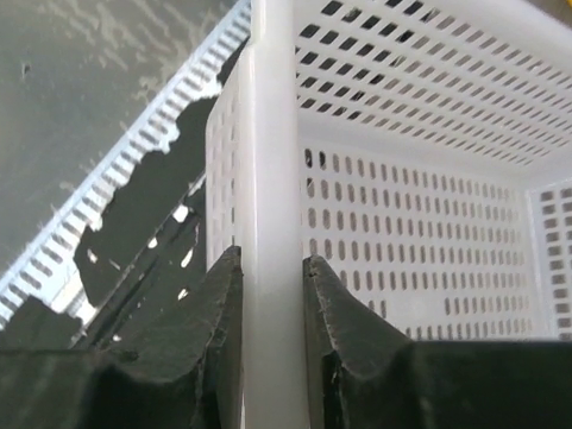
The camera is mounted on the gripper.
Need to know the nearer one: the point at (x=496, y=329) or the point at (x=558, y=73).

point at (x=558, y=73)

Is the point at (x=284, y=270) more than 250mm from where the picture was taken? Reply YES or NO.

NO

If you measured straight from the point at (x=496, y=329) to the point at (x=494, y=243) with a ruler, what would you get in millimeters? No need to be exact. Just the number.

57

Can you estimate how far the point at (x=558, y=73) is from the point at (x=238, y=307) in millimeters? No need to be exact. Just the number.

226

Is the point at (x=378, y=81) more in the foreground than the point at (x=238, y=307)? Reply YES or NO.

NO

